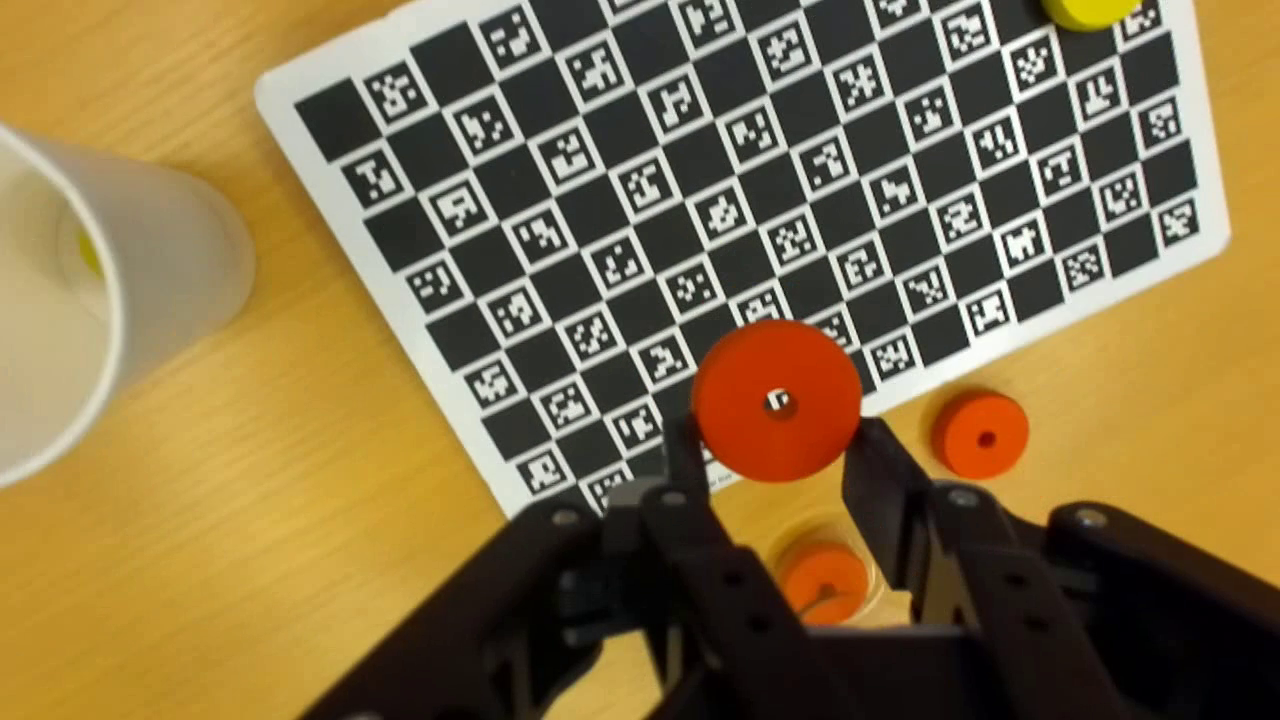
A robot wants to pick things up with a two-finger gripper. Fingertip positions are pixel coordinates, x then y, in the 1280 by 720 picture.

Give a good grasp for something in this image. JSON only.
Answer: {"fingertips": [[933, 489], [1018, 370]]}

